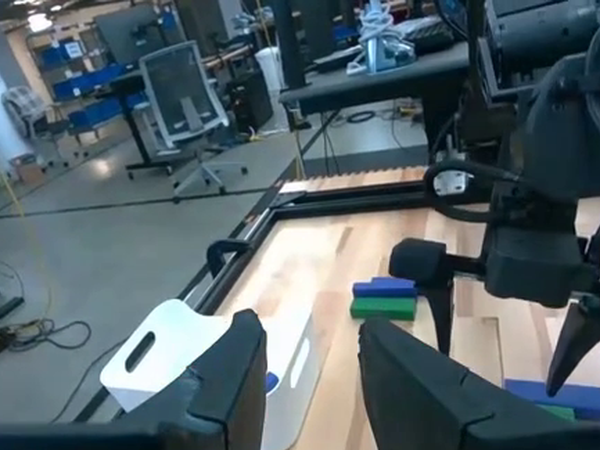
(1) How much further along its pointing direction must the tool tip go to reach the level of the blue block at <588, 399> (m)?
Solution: ~0.197 meters
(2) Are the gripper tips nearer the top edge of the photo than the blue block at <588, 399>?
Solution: Yes
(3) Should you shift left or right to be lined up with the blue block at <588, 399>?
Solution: Right
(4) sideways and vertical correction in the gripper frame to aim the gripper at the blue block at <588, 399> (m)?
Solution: Right: 0.240 meters / down: 0.175 meters
